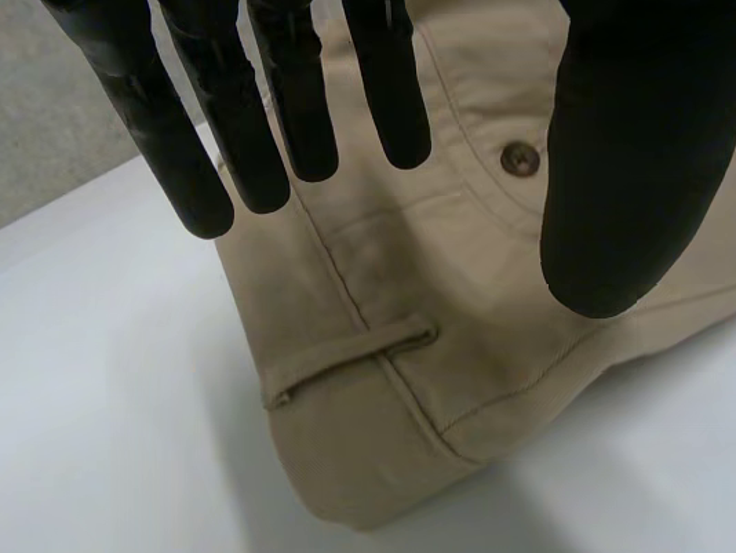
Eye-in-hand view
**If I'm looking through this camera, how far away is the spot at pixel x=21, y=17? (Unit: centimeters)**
51.0 cm, roughly.

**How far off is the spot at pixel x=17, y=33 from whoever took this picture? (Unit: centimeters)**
Estimated at 51.5 cm.

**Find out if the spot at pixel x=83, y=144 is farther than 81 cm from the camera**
no

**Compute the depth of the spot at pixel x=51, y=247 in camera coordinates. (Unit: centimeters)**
Depth: 49.1 cm.

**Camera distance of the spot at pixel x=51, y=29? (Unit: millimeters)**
It's roughly 524 mm from the lens.

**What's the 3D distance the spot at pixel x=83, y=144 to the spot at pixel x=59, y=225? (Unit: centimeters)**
About 10.6 cm apart.

